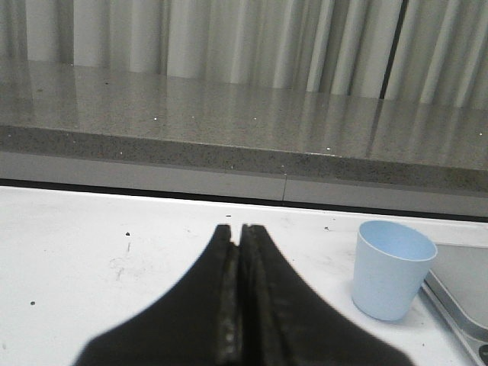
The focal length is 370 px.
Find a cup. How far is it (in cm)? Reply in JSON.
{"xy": [393, 268], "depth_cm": 35.6}
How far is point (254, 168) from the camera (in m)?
0.583
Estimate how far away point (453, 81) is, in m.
1.228
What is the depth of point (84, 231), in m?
0.479
